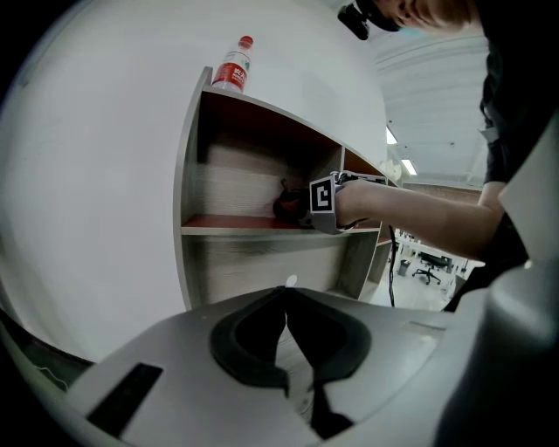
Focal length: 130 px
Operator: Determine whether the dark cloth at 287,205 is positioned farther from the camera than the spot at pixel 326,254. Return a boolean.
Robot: False
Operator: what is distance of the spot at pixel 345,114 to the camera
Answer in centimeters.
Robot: 43.0 cm
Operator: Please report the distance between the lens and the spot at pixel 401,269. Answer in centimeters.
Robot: 197.4 cm
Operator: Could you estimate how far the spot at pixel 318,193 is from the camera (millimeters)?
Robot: 189 mm
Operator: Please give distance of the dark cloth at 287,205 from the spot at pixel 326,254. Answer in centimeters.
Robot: 34.1 cm
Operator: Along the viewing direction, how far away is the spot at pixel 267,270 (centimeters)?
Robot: 39.8 cm
